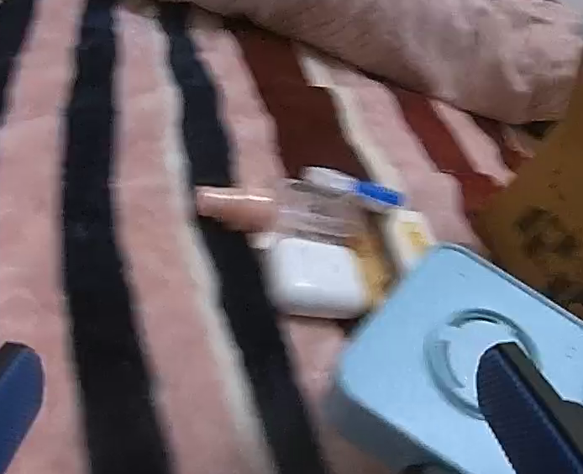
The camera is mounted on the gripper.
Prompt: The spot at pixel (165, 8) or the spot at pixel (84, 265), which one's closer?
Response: The spot at pixel (84, 265)

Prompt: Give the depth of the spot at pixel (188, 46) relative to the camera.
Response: Approximately 0.379m

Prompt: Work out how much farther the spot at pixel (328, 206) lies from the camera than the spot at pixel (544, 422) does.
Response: Approximately 0.203m

